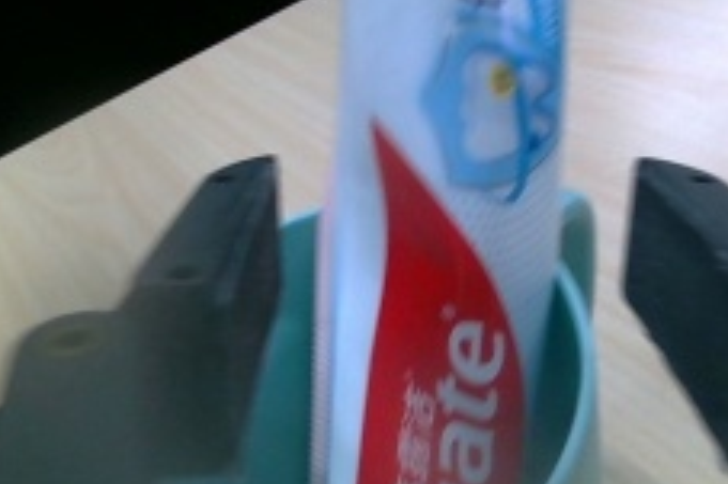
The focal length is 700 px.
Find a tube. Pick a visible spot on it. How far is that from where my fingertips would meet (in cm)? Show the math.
Where the fingertips would meet: at (447, 219), depth ≈ 11.2 cm
Tube: at (447, 181), depth ≈ 8.9 cm
Ahead = object depth - fingertip depth = 8.9 - 11.2 = -2.3 cm
Right of the fingertips ≈ -0.2 cm
Down from the fingertips ≈ -0.7 cm
Distance = sqrt(ahead^2 + right^2 + down^2) = sqrt((-2.3)^2 + (-0.2)^2 + (-0.7)^2) = 2.4 cm
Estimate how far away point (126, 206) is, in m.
0.360
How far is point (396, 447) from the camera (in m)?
0.093
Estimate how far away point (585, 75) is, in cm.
35.8
